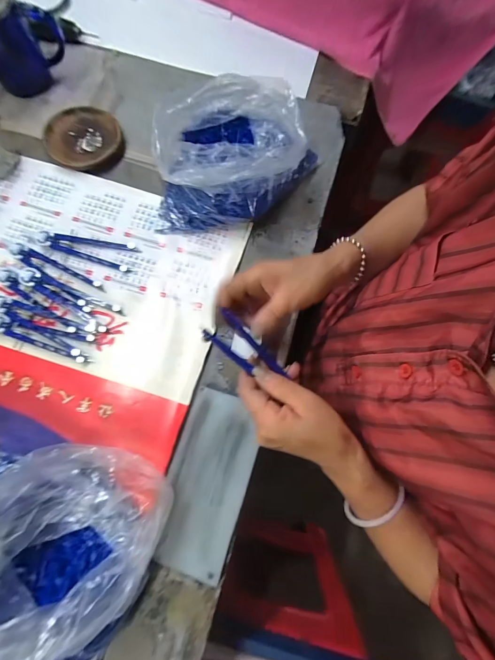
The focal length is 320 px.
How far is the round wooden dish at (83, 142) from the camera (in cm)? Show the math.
Edge pixels: (43, 140), (125, 140)
Physical size ≈ 12.5 cm
Size in pixels = 125 - 43 = 82 px
Depth = focal length * physical size / size in pixels = 320 * 12.5 / 82 = 48.8 cm
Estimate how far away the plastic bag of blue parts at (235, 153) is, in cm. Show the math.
Edge pixels: (154, 157), (317, 157)
Physical size ≈ 22.5 cm
Size in pixels = 317 - 154 = 163 px
Depth = focal length * physical size / size in pixels = 320 * 22.5 / 163 = 44.2 cm
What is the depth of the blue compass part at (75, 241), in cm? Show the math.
Edge pixels: (34, 237), (131, 270)
Physical size ≈ 14.5 cm
Size in pixels = sqrt((131 - 34)^2 + (270 - 237)^2) = 102 px
Depth = focal length * physical size / size in pixels = 320 * 14.5 / 102 = 45.5 cm
